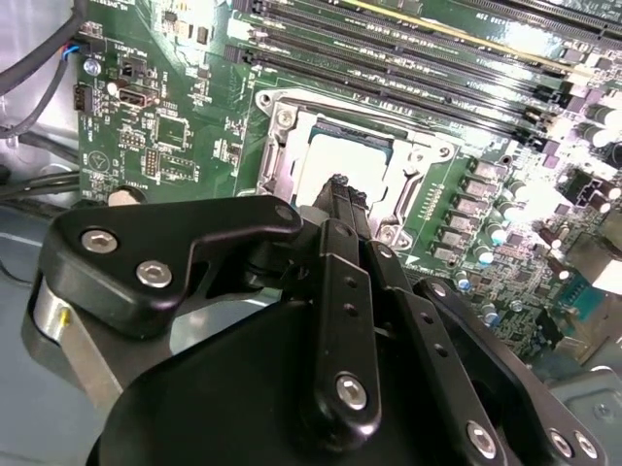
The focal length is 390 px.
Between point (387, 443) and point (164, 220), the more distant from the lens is point (164, 220).
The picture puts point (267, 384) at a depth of 6.6 centimetres.
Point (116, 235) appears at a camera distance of 7.6 centimetres.
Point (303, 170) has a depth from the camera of 19.9 centimetres.
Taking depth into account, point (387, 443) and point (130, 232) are 6.2 centimetres apart.
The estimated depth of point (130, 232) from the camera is 7.8 centimetres.
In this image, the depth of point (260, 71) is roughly 18.5 centimetres.
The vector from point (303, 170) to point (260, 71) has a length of 5.2 centimetres.
